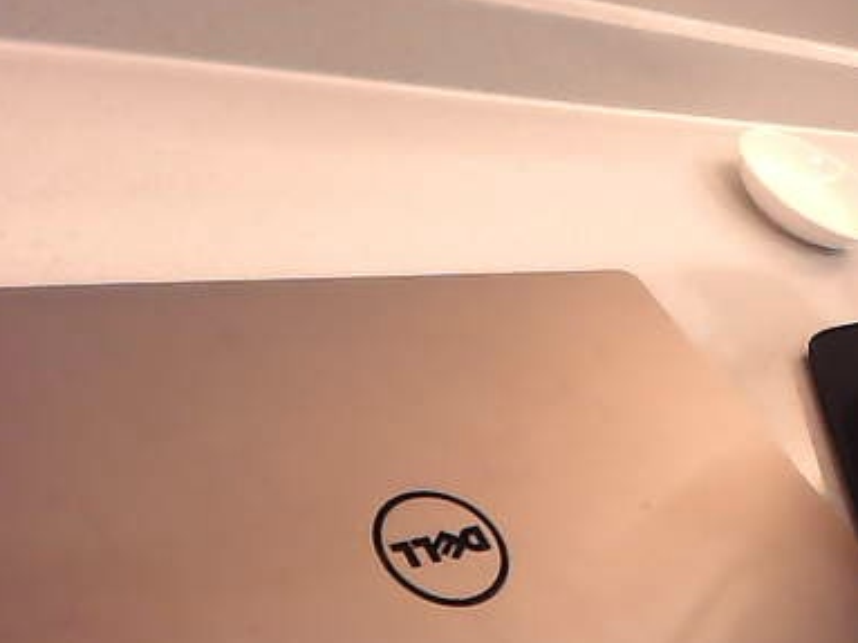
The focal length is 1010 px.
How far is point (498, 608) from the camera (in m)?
0.278
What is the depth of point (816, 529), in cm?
36.2
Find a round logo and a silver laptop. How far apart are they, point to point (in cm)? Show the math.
Round logo: at (437, 543), depth ≈ 28.5 cm
Silver laptop: at (552, 617), depth ≈ 28.4 cm
Offset in the image plane ≈ 3.8 cm
Depth offset = 28.5 − 28.4 = 0.1 cm
Straight-line distance = √(offset in the image plane² + depth offset²) = √(3.8² + 0.1²) = 3.8 cm
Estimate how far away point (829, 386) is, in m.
0.457
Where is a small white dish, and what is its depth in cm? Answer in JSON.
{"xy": [800, 184], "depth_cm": 61.4}
